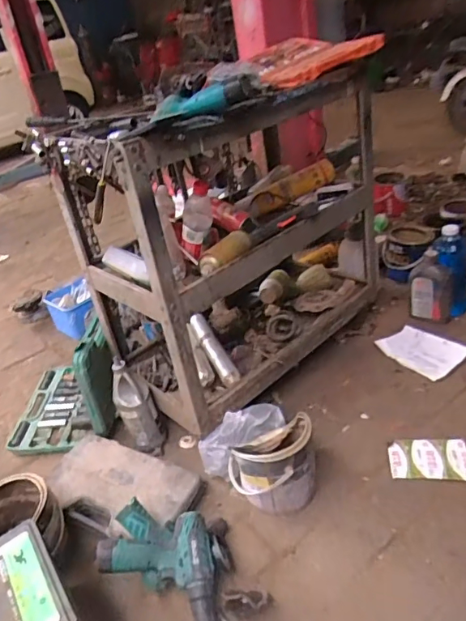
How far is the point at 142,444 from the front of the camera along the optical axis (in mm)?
1146

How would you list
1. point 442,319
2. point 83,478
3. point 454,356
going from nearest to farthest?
point 83,478 → point 454,356 → point 442,319

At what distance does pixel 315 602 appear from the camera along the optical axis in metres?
0.85

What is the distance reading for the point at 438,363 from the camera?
1.31 meters

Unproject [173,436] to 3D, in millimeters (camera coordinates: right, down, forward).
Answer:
(-143, 298, 1174)

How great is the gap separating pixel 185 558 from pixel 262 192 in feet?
2.75

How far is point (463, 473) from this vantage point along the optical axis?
40.59 inches

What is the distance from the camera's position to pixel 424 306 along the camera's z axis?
145.5 centimetres

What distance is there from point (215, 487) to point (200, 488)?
3.5cm

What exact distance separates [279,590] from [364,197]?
2.931 ft

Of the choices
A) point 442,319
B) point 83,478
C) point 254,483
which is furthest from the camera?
point 442,319

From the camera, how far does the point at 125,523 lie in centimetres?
88.7

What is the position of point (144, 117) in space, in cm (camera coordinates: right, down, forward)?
(-17.2, -37.6, 91.2)

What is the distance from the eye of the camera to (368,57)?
1.10 meters

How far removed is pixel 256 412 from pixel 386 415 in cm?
32.0

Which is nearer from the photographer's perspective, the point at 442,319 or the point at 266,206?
the point at 266,206

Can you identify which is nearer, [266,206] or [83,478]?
[83,478]

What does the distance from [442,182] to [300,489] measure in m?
1.64

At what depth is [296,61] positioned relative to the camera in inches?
44.86

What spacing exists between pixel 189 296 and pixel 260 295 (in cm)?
53.1

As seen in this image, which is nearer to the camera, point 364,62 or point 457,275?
point 364,62

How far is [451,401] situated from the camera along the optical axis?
119.7 centimetres

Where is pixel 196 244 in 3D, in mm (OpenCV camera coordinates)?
(-79, -141, 1021)
